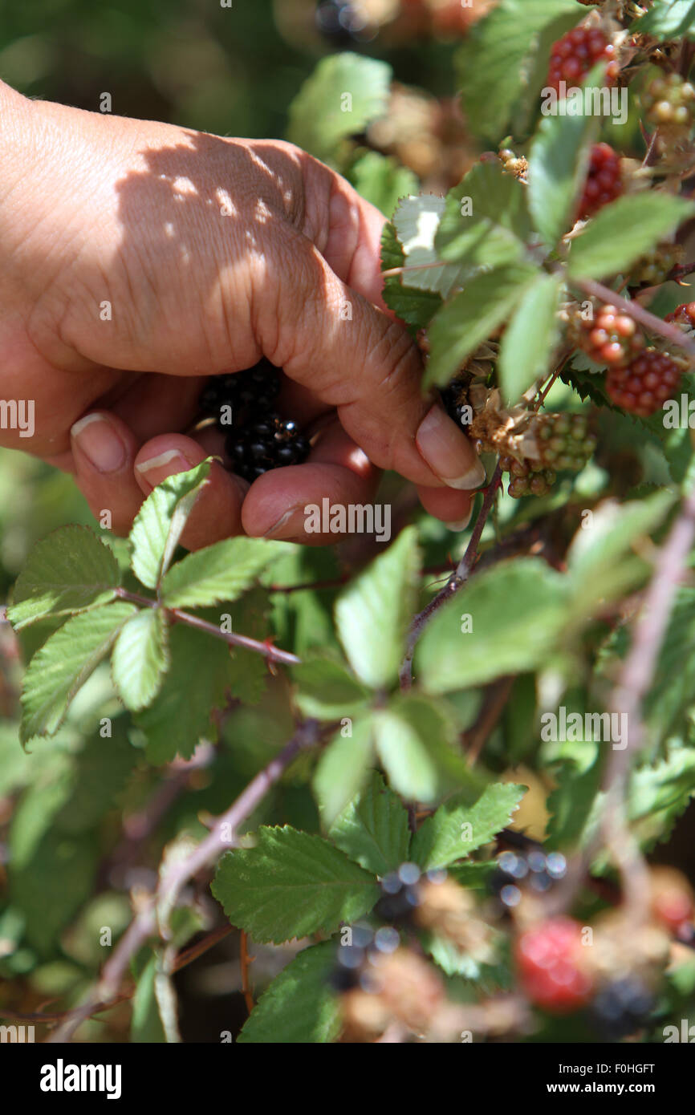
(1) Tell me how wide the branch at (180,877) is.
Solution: 5 mm
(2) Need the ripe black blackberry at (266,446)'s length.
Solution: 23 mm
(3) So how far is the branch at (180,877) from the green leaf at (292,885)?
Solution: 52 mm
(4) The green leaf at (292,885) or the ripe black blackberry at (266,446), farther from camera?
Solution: the ripe black blackberry
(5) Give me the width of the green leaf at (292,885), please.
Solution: 25 mm
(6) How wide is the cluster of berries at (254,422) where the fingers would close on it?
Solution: 20 mm
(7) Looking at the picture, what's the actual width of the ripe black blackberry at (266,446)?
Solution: 15 mm
